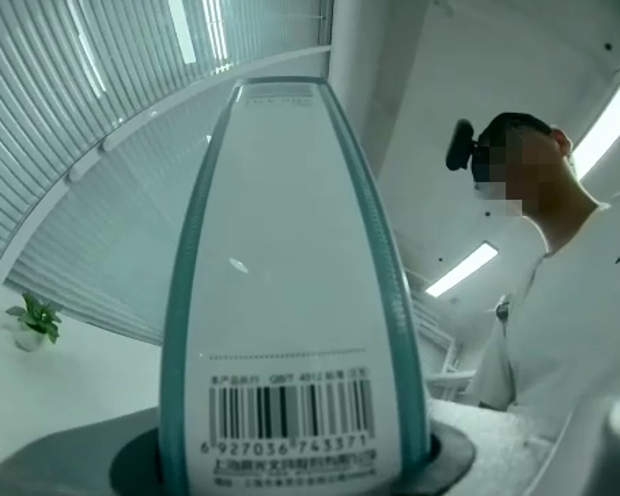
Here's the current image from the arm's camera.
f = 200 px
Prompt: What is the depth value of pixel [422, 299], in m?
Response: About 3.283 m.

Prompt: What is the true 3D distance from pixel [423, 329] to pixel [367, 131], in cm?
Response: About 321.0 cm.

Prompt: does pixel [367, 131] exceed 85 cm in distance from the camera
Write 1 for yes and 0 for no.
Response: 1

